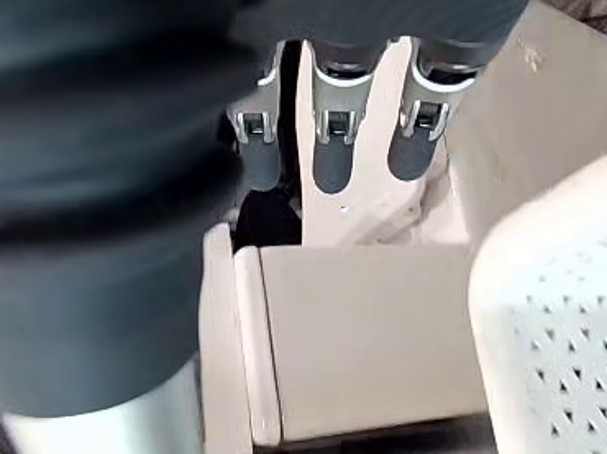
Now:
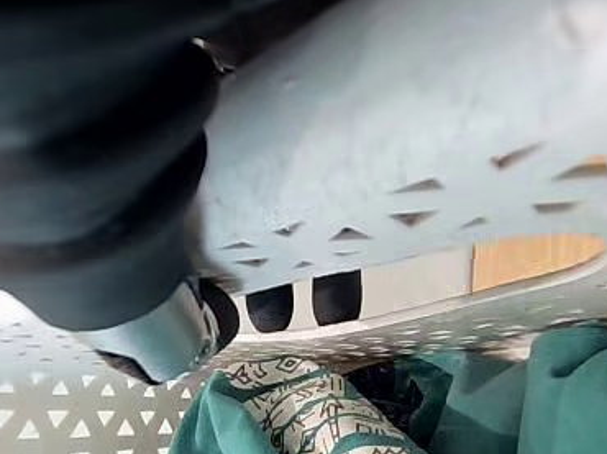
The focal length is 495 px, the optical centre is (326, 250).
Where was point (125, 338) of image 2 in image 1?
moved
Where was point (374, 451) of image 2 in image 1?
out of view
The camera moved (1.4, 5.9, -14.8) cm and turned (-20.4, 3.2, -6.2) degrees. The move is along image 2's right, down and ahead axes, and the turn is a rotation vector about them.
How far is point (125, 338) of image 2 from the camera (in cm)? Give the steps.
Same point in image 1: it moved, so can't triangulate
Depth ≈ 7.8 cm
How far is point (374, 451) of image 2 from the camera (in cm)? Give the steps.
Same point in image 1: out of view, so can't triangulate
Depth ≈ 15.4 cm
